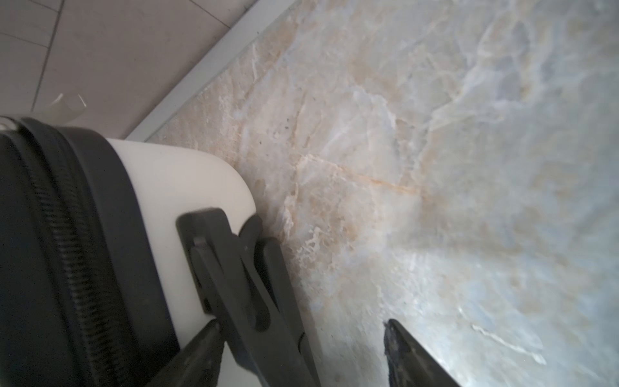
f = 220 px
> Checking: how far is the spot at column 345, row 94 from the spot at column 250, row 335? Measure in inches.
4.8 inches
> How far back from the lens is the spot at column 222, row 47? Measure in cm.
16.7 centimeters
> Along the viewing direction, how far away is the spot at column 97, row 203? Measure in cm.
7.8 centimeters
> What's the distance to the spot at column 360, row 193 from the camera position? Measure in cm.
12.7 centimeters
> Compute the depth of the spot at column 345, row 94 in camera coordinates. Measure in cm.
12.2 centimeters
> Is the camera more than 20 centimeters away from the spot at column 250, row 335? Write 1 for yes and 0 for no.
0
